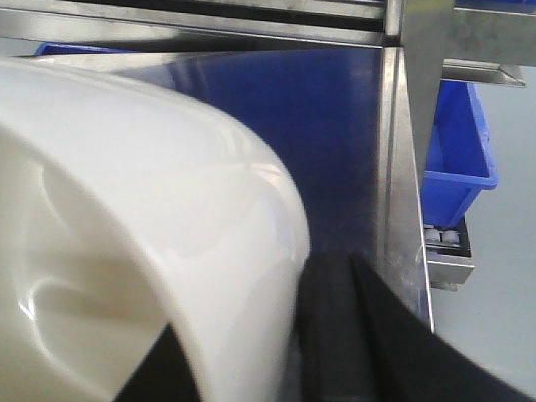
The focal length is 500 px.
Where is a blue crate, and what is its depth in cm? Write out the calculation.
Location: (451, 155)
Edge pixels: (452, 226), (476, 95)
Size in pixels = √((476 - 452)² + (226 - 95)²) = 133 px
Physical size ≈ 29.9 cm
Distance = focal length × physical size / size in pixels = 500 × 29.9 / 133 = 112.4 cm
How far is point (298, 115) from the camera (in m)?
0.439
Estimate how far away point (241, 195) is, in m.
0.100
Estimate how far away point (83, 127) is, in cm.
8.8
